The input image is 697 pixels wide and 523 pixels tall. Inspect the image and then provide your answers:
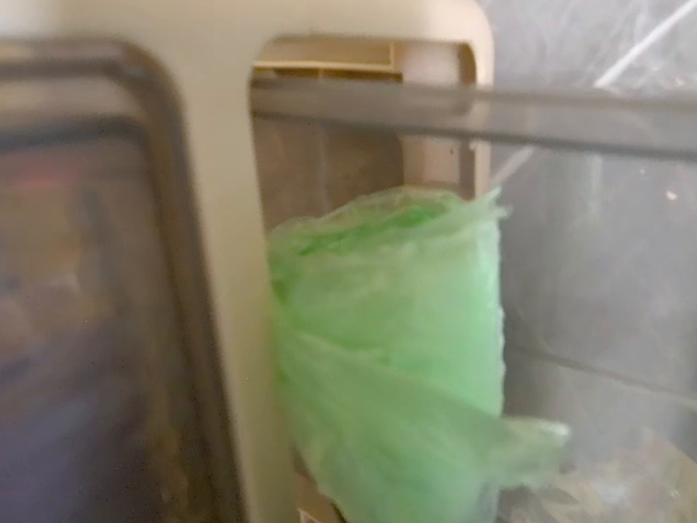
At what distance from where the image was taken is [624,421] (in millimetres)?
123

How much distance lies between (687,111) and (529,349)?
6.9cm

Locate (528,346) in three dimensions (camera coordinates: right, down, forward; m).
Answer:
(0.051, 0.022, 0.134)

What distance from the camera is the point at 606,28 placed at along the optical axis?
0.10 metres

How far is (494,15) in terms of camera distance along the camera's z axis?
112 millimetres

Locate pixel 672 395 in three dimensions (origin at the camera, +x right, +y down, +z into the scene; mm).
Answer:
(80, 31, 113)

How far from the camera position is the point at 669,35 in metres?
0.09

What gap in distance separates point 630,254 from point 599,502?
7.1 cm

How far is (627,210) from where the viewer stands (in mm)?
106

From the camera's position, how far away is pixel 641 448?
0.12 metres

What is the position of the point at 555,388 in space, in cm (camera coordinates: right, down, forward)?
(5.9, 3.3, 13.3)

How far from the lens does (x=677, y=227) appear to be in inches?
3.95

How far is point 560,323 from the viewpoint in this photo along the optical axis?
12.5cm

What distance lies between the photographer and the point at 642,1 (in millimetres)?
92
